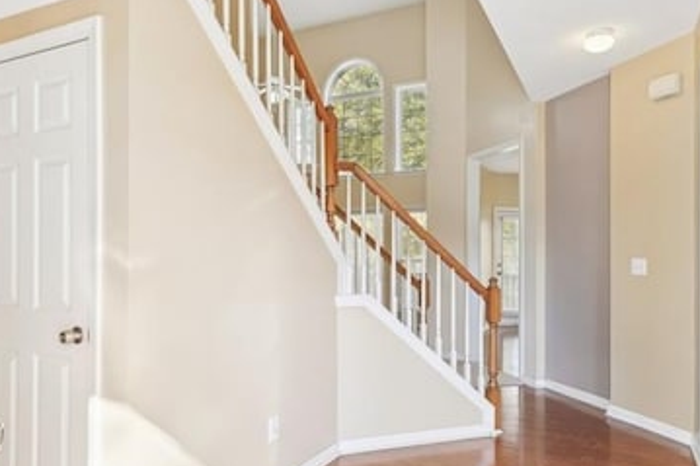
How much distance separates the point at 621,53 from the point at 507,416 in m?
2.64

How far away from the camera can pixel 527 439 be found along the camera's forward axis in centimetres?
364

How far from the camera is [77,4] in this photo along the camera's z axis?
2.07 meters

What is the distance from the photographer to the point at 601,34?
12.0ft

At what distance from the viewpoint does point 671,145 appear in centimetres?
363

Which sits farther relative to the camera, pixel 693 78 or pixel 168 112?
pixel 693 78

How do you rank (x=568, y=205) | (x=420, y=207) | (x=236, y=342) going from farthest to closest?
(x=420, y=207) → (x=568, y=205) → (x=236, y=342)

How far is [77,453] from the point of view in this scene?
197 centimetres

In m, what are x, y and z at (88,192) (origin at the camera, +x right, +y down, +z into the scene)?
(-0.90, -0.14, 1.99)

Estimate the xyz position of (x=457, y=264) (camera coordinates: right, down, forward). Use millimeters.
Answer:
(699, 208, 3757)

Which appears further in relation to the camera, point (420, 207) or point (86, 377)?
point (420, 207)

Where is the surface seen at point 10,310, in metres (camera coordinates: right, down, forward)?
(-1.30, 0.30, 2.19)

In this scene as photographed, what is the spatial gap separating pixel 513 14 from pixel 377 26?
4603 millimetres

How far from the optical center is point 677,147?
3.58 m

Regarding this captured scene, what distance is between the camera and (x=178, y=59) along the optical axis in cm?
219

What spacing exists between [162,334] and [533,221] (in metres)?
3.88

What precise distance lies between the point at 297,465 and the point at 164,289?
1376mm

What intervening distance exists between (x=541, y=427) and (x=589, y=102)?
2524 mm

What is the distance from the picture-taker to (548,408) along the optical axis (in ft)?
14.4

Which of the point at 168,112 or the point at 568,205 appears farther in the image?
the point at 568,205

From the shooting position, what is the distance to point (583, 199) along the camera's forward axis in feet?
15.3

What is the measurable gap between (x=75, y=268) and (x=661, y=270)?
11.3 ft

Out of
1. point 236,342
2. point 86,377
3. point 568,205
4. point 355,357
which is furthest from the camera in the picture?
point 568,205
